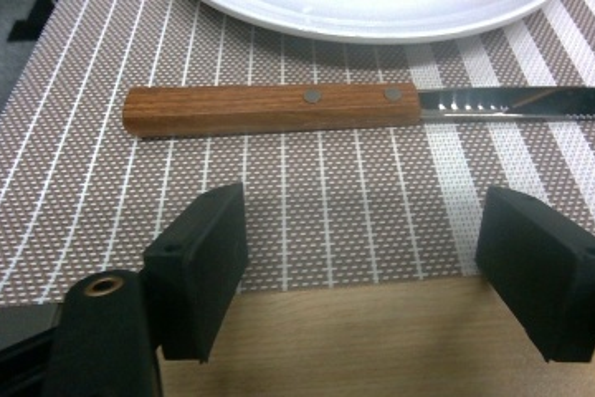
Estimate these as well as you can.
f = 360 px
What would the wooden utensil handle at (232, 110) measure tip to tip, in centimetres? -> 10 centimetres.
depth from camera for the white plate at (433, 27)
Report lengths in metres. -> 0.13 metres.
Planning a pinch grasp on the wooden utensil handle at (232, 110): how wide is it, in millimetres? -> 15 millimetres.
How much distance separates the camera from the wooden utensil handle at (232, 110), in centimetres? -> 12 centimetres.
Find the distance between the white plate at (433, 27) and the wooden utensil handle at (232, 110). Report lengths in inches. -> 3 inches.
